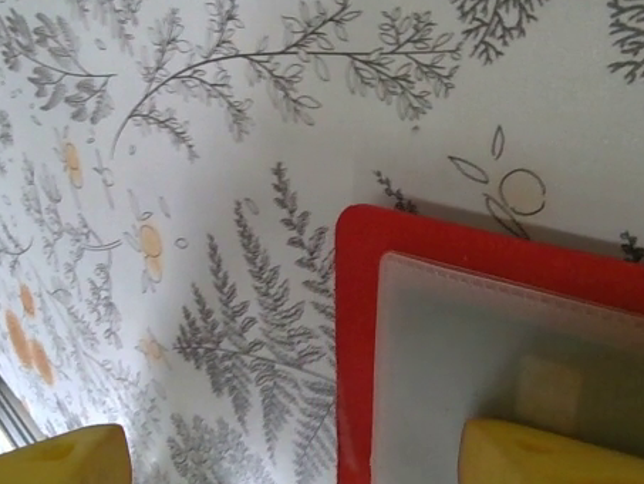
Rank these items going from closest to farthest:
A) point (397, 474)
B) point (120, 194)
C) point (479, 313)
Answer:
point (479, 313) → point (397, 474) → point (120, 194)

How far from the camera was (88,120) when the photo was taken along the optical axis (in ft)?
0.614

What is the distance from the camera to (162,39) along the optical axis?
14.4 centimetres

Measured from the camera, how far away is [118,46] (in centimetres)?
16.0

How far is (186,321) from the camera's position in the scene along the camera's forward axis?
0.175m

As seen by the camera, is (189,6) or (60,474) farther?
(189,6)

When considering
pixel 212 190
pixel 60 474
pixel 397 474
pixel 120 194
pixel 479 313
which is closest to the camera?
pixel 60 474

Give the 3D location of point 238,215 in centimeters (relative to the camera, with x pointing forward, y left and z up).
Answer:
(14.1, 2.2, 0.7)

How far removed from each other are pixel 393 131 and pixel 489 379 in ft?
0.150

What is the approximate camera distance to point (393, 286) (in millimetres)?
103

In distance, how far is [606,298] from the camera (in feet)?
0.256

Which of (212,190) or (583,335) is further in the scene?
(212,190)

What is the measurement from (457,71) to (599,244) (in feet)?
0.111

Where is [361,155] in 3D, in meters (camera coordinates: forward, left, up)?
(0.108, -0.008, 0.017)

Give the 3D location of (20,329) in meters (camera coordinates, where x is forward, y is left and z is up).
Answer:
(0.329, 0.185, -0.054)

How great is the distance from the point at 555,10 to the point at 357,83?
37mm

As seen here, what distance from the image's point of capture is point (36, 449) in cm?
7.9

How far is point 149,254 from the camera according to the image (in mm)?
181

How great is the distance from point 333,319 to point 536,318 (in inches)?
2.02

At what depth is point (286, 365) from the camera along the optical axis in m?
0.143

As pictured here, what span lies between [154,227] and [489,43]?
4.77 inches

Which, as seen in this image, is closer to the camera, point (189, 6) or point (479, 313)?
point (479, 313)

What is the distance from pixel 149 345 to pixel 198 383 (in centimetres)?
3.1
